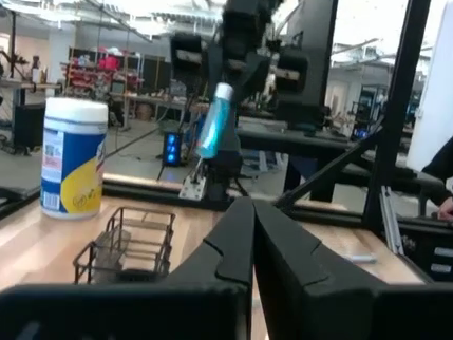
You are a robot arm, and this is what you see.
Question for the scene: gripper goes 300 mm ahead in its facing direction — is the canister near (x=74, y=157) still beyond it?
Nope

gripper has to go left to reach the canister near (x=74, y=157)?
Yep

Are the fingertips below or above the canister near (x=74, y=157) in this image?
Below

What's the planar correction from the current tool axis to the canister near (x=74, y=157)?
Left by 174 mm, down by 80 mm

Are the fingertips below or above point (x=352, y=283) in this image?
Above

